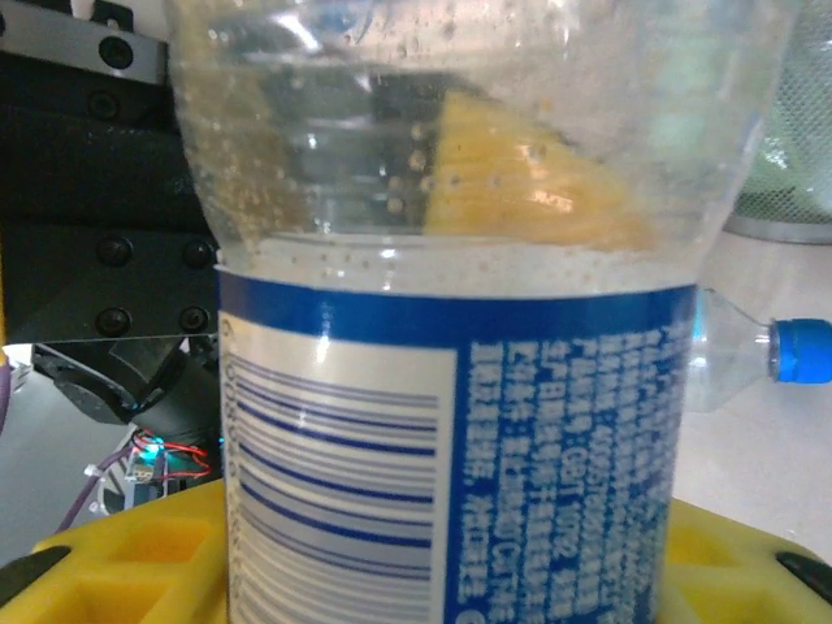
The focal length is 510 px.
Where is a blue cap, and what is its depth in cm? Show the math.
Location: (804, 338)
Edges: (803, 319), (803, 382)
Span in pixels = 382 - 319 = 63 px
Actual span ≈ 2.9 cm
Distance from the camera = focal length * actual span / span in pixels = 510 * 2.9 / 63 = 23.5 cm
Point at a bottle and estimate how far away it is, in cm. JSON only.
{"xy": [737, 350], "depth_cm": 24.9}
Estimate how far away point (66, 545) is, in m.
0.064
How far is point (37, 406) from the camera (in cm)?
51.1
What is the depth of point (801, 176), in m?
0.277
